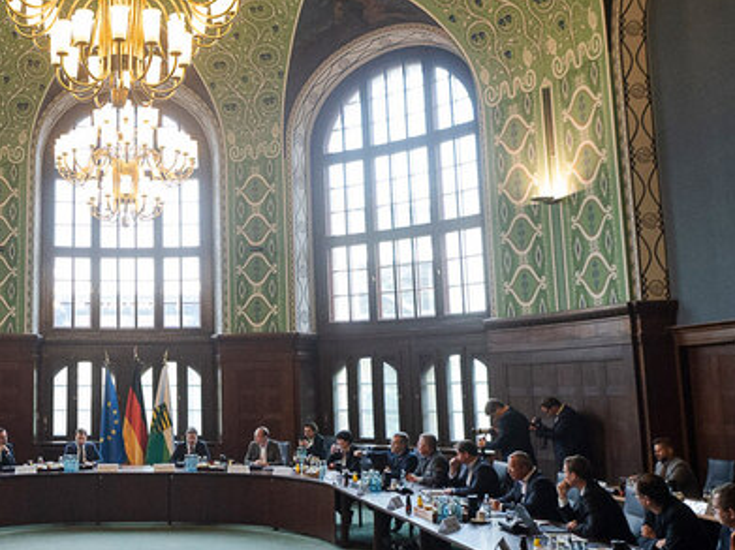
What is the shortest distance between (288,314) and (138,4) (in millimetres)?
9095

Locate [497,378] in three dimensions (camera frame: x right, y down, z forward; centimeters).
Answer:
(153, 131, 1303)

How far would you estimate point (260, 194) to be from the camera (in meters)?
15.1

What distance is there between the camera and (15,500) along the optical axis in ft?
38.8

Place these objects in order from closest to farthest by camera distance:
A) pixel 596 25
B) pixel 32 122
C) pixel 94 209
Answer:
pixel 94 209 < pixel 596 25 < pixel 32 122

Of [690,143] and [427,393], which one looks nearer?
[690,143]

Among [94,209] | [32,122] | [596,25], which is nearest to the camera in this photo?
[94,209]

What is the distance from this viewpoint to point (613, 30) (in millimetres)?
11258

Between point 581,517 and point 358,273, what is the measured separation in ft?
26.5

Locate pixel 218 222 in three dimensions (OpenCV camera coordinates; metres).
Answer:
(-2.50, -0.88, 15.36)

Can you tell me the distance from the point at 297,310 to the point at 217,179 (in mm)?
2581

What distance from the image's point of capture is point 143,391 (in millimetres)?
14955

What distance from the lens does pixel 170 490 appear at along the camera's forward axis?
12.5 meters

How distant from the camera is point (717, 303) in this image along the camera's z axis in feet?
34.5

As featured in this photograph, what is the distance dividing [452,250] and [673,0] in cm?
498

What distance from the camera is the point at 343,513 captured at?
11.4 m

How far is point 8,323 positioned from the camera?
14.2 meters

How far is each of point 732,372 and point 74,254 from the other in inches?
382

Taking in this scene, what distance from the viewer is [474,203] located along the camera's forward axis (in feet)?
47.5

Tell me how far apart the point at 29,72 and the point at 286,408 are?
672cm

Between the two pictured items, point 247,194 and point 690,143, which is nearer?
point 690,143

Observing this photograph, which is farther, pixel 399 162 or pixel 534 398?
pixel 399 162

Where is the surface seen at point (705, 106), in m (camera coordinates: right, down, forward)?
(3.24, -1.74, 10.52)
